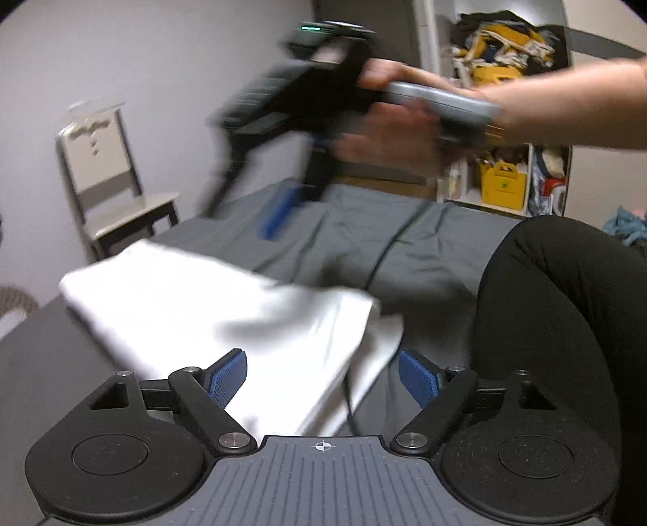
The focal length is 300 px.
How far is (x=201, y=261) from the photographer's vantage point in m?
0.373

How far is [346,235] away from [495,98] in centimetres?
31.9

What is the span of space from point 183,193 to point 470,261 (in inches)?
66.70

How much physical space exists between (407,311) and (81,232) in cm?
163.2

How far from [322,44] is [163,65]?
1.730m

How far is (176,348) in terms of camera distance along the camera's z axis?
0.243 metres

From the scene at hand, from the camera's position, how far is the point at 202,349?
243 millimetres

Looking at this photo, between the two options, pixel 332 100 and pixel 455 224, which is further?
pixel 455 224

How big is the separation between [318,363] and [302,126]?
17.8 centimetres

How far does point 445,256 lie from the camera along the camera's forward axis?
1.272ft

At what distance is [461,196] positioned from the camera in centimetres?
188.0

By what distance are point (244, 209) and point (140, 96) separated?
130.9 centimetres

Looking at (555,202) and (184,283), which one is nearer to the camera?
(184,283)

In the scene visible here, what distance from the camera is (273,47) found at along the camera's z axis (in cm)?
171.0

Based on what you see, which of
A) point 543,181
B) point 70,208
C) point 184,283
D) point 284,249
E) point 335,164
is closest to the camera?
point 335,164

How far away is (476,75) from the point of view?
140.6cm

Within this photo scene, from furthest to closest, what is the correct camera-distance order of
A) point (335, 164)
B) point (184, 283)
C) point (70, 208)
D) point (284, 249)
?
point (70, 208) → point (284, 249) → point (184, 283) → point (335, 164)

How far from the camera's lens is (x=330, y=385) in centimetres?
20.6

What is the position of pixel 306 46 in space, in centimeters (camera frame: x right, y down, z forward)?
(-1.1, -17.5, 17.4)

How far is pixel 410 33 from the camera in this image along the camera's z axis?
5.055 ft

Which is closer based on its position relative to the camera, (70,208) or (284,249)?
(284,249)

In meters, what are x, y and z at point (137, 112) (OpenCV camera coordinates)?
(-0.991, -0.914, 1.218)

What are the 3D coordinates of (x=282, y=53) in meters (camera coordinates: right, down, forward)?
(-0.295, -1.726, 1.797)
